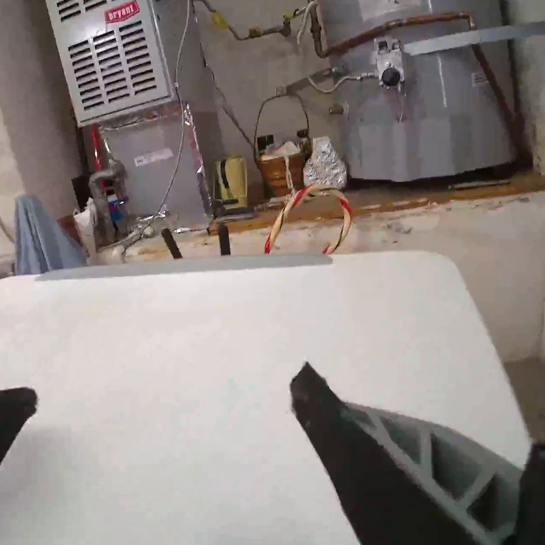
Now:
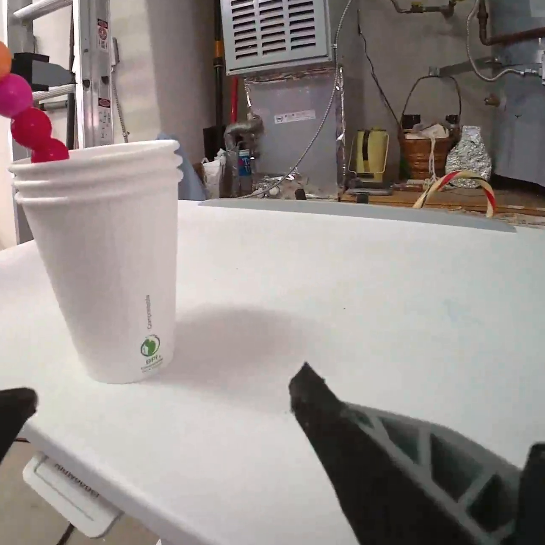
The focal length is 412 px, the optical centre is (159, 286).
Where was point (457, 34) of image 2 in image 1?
[296, 51]
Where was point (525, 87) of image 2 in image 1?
[364, 90]
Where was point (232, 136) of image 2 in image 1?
[97, 184]
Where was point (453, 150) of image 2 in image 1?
[307, 163]
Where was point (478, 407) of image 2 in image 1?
[222, 543]
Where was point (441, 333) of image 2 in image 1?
[213, 430]
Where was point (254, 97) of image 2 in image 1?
[112, 143]
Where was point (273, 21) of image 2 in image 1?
[113, 69]
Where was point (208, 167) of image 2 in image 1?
[79, 218]
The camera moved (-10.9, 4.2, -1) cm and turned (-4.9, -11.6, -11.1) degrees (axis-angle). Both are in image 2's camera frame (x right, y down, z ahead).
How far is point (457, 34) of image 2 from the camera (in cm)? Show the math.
Same point in image 1: (296, 51)
Lens distortion: too large to triangulate
Depth ≈ 148.0 cm
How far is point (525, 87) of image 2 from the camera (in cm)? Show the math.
Same point in image 1: (364, 90)
Lens distortion: too large to triangulate
Depth ≈ 105.7 cm
